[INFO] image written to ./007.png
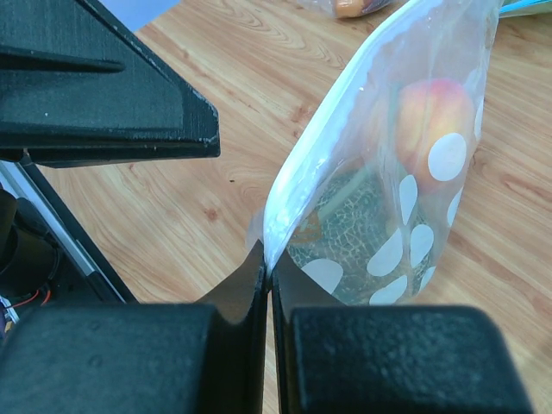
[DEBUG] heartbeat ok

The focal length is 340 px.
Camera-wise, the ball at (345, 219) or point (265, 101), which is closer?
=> Should be the ball at (345, 219).
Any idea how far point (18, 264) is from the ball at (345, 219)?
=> It comes to 31 cm.
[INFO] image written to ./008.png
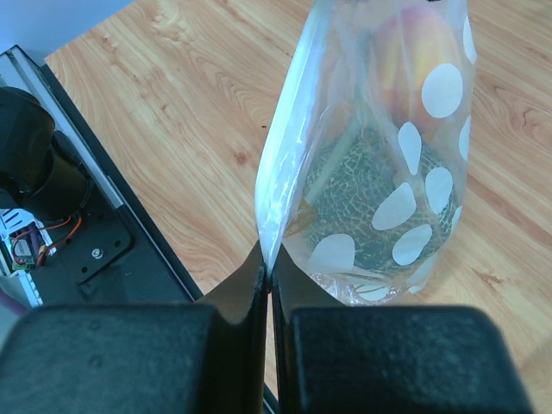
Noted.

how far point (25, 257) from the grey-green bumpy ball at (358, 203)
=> Around 36 cm.
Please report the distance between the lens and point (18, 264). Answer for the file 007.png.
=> Looks like 30 cm.
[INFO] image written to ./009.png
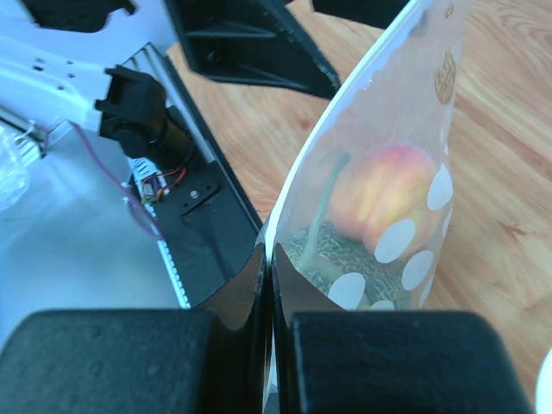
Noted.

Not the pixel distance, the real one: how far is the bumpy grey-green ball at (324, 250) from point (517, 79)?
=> approx 35 cm
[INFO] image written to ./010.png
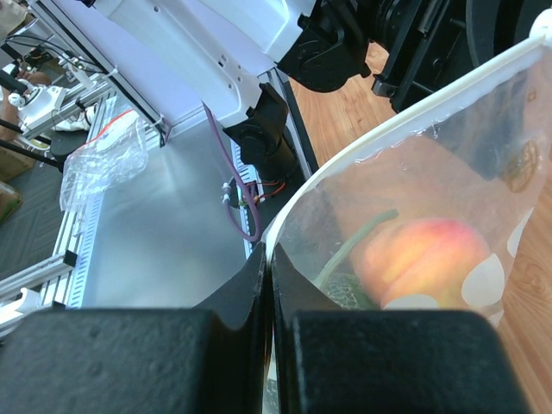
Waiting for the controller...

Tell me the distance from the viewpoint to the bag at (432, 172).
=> It's roughly 15 cm from the lens.
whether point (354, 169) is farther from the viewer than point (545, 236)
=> no
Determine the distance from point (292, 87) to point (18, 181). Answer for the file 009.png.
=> 71 cm or so.
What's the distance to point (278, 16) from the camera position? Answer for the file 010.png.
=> It's about 29 cm away.
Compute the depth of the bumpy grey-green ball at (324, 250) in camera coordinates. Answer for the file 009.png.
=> Depth: 15 cm.
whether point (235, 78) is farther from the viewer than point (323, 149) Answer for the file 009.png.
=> yes
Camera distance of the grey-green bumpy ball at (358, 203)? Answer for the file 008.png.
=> Its depth is about 18 cm.
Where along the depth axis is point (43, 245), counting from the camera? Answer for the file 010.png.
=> The depth is 236 cm.
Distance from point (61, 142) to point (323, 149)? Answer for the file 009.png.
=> Around 70 cm, point to point.
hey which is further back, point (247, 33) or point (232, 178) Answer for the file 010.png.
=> That would be point (232, 178).
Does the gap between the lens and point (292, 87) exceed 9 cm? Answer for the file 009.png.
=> yes
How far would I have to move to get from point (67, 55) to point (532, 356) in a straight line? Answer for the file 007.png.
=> Straight line: 37 cm.
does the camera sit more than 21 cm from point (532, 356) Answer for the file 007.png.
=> yes
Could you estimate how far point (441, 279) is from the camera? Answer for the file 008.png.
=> It's about 29 cm away.
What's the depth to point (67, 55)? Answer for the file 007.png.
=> The camera is 9 cm from point (67, 55).
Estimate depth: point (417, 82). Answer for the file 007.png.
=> Roughly 17 cm.
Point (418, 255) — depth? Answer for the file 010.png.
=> I'd estimate 17 cm.
